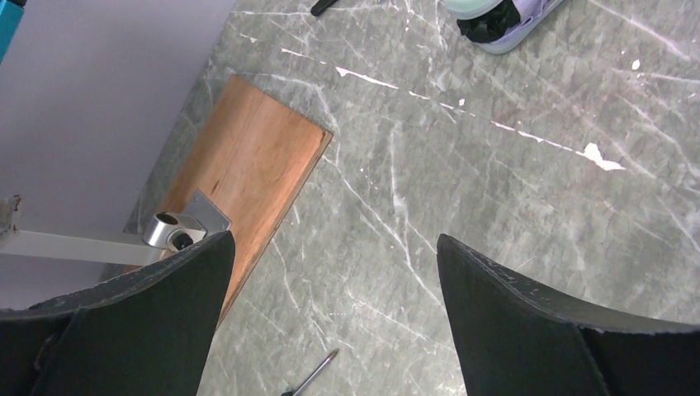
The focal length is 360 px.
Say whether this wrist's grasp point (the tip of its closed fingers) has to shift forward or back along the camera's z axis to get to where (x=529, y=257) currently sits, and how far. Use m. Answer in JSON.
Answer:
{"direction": "forward", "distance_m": 0.157}

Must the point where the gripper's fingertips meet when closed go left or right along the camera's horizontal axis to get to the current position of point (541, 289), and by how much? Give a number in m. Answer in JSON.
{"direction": "right", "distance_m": 0.054}

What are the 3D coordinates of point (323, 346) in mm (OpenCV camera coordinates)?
(-27, 160, 388)

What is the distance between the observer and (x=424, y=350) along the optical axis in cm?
33.5

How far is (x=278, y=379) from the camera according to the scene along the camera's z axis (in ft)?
1.339

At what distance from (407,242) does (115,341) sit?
12.21 inches

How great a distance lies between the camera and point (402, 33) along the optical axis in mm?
417

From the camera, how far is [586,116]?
305 millimetres

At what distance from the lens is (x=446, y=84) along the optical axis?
37.7 cm

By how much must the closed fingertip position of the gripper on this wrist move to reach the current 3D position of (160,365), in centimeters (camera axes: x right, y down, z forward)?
(-4.3, 2.6, -5.7)

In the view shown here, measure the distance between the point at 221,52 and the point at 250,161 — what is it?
0.764 feet

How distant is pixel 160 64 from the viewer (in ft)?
1.839

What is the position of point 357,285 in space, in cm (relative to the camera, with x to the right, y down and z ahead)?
(0.9, 9.1, 38.3)

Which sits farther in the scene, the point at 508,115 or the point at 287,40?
the point at 287,40

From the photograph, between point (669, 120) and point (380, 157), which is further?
point (380, 157)

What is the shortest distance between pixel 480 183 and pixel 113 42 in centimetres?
53.3

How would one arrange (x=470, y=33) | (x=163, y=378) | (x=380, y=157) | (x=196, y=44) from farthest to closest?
(x=196, y=44)
(x=380, y=157)
(x=470, y=33)
(x=163, y=378)

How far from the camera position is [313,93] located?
0.468 meters

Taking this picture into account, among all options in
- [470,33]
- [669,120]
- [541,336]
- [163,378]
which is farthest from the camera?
[470,33]

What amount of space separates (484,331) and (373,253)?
284mm

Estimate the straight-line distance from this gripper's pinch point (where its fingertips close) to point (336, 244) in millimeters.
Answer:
258

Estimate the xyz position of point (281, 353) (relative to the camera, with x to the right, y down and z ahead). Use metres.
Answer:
(-0.079, 0.179, 0.413)

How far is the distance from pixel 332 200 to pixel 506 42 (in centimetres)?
24.1

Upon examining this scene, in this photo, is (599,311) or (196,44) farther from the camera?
(196,44)

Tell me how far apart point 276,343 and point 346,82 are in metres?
0.329

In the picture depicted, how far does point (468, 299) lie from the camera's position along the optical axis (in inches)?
4.31

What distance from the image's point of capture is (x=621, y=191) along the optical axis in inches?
11.12
